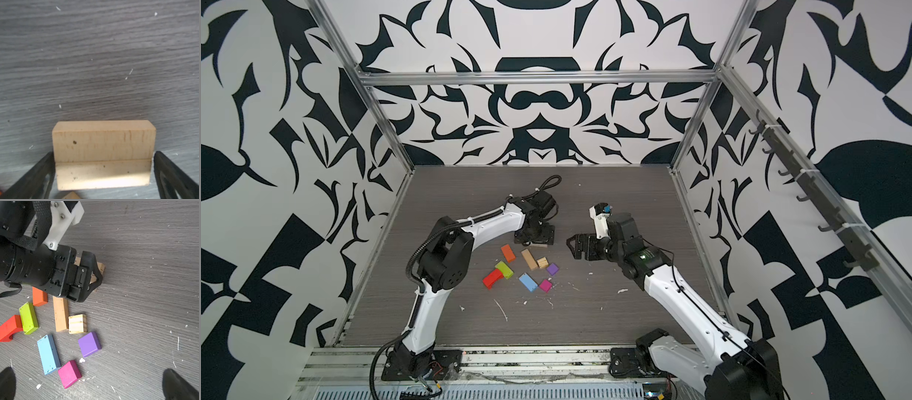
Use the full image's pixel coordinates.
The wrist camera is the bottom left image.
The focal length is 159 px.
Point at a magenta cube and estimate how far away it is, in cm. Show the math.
Position in the image: (69, 374)
Edge pixels: (60, 377), (79, 370)
Apparent span = √((79 - 60)² + (377 - 370)²) = 20 px
Actual span ≈ 3.5 cm
Depth = focal length × actual span / apparent span = 159 × 3.5 / 20 = 27.8 cm
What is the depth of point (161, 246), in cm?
26.2
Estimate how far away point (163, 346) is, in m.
0.22
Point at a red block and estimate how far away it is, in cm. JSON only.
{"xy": [7, 329], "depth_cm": 34.1}
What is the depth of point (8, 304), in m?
0.41
